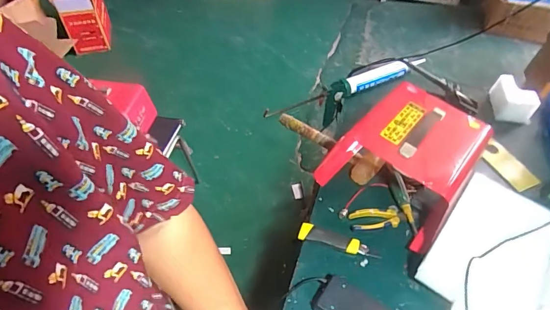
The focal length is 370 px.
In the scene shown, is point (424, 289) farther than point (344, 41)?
No

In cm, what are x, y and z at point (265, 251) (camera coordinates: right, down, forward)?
(-3.7, 40.0, 154.3)

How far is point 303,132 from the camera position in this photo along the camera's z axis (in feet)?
3.244

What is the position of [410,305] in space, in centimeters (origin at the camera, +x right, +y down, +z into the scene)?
(25.9, 28.8, 71.6)

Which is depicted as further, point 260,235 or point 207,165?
point 207,165

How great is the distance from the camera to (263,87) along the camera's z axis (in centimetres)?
219.1

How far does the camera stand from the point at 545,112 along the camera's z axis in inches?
40.64

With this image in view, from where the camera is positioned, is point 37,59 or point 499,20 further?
point 499,20

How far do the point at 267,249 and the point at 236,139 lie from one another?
2.060 ft

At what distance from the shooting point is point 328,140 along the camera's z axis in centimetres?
94.7

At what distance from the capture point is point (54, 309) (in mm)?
193

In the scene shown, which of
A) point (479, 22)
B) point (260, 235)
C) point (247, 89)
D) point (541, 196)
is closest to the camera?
point (541, 196)

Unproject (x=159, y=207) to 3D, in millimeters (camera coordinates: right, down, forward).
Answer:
(-105, 48, 337)

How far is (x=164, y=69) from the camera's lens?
2.243m

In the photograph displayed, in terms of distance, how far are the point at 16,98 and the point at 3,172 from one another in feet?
0.116

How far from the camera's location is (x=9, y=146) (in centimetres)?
16.9

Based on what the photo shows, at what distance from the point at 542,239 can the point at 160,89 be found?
1.848 meters

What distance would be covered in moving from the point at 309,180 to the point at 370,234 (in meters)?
0.966

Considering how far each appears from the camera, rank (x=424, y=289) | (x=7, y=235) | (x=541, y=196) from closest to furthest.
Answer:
(x=7, y=235)
(x=424, y=289)
(x=541, y=196)

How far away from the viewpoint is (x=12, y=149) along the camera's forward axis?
170 millimetres

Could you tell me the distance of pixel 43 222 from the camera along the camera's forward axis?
192 millimetres

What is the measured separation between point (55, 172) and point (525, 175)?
1.053 m

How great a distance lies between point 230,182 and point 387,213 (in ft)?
3.513
